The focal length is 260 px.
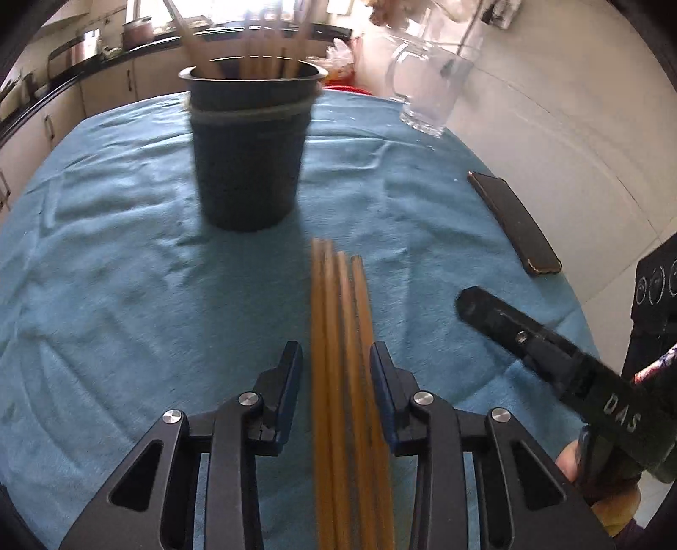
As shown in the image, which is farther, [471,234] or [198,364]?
[471,234]

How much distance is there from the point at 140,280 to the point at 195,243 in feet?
0.146

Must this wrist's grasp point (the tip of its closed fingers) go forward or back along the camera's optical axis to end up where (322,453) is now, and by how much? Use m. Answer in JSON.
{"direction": "back", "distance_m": 0.026}

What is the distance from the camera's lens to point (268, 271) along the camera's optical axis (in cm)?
15.4

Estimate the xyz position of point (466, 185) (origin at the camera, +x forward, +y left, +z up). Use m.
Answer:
(0.280, -0.161, 0.119)

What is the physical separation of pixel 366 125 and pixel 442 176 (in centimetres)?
12.9

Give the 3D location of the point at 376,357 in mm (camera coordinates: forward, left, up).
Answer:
(103, -16, -31)

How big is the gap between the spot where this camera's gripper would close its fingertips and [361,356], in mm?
15

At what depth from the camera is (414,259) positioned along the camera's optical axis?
18.6 cm

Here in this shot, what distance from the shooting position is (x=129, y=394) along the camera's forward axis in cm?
9.3

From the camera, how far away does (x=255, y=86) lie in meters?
0.086

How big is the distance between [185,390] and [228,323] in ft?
0.144

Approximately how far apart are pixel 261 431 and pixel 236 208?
0.418ft

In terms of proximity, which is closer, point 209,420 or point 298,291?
point 209,420

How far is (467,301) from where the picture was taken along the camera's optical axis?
0.120 meters

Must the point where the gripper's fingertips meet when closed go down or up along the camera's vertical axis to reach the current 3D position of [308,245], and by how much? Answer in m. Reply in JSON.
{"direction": "up", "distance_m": 0.059}

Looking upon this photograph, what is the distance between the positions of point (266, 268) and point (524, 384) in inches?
7.89

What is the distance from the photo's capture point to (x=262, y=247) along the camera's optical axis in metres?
0.163

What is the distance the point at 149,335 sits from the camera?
0.373 ft

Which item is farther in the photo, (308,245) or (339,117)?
(339,117)

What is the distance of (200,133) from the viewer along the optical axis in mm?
105

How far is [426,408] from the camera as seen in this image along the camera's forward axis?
69 millimetres

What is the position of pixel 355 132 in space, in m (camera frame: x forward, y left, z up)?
(0.284, -0.023, 0.184)

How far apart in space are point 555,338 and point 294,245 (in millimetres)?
161

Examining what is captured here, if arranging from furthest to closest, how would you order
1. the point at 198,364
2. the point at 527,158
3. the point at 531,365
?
the point at 527,158
the point at 198,364
the point at 531,365

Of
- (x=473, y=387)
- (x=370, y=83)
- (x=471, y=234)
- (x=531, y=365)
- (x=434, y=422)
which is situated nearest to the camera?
(x=434, y=422)

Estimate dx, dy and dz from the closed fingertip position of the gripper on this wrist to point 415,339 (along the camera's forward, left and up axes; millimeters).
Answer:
(20, -48, 0)
